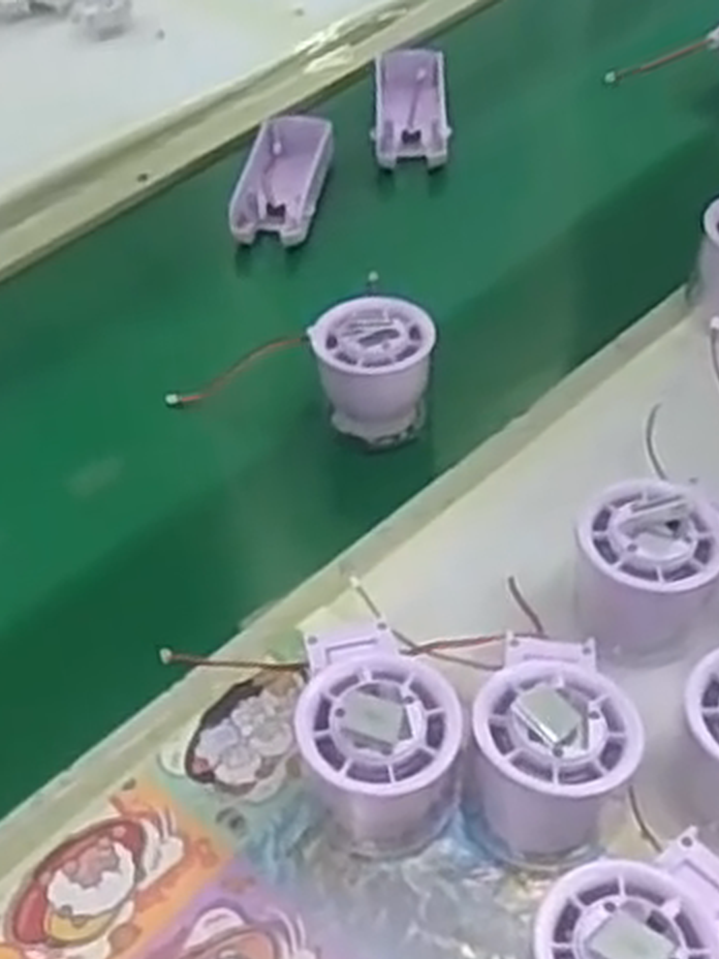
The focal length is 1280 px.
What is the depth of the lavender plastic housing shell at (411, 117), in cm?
83.4
